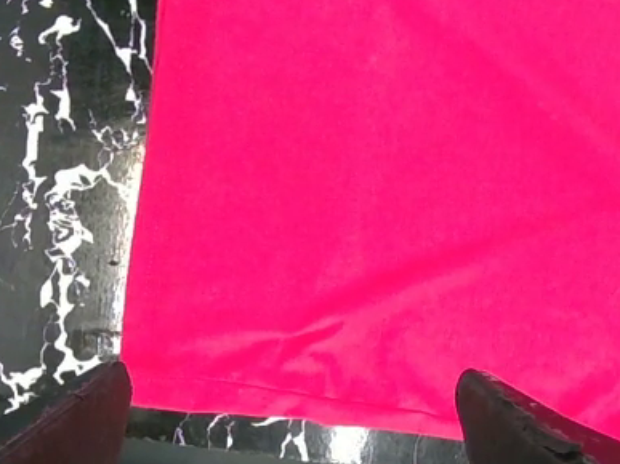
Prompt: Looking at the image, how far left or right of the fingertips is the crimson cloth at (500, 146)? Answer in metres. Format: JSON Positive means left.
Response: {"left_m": -0.110}

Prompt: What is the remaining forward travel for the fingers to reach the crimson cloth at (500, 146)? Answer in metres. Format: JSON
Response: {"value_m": 0.208}

